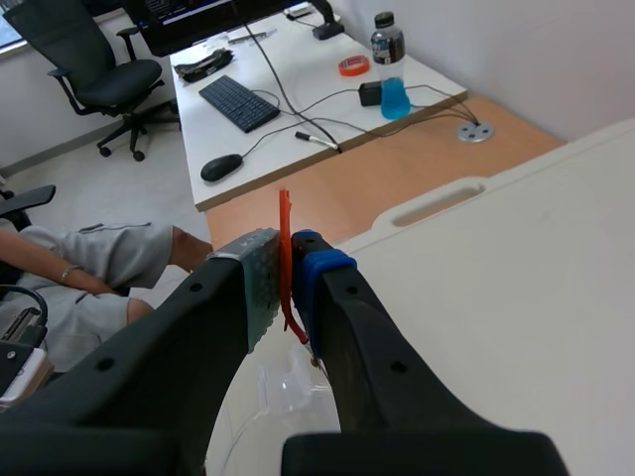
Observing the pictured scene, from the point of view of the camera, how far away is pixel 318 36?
1.37 meters

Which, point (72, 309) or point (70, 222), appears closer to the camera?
point (72, 309)

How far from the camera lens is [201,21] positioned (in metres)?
1.11

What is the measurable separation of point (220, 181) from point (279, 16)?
3.737 ft

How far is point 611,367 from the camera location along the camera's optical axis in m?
0.26

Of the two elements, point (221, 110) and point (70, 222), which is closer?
point (221, 110)

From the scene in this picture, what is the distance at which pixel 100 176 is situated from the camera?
2.62 m

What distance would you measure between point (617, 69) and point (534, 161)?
0.33 metres

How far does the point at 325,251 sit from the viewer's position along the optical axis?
10.9cm

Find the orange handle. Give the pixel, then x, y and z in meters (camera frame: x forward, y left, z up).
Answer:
(285,260), at (0.122, 0.012, -0.008)

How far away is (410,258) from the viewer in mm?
358

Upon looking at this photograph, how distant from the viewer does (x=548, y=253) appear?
0.33m

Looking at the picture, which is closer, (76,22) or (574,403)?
(574,403)

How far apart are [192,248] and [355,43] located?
0.86m

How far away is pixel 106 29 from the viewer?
2586 millimetres

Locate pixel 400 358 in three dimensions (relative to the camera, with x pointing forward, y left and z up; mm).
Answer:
(67, -13, -21)

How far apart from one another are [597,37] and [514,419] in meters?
0.61

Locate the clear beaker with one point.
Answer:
[283,401]

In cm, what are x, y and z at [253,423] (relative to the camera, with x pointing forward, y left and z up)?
(29.3, 5.3, -14.3)
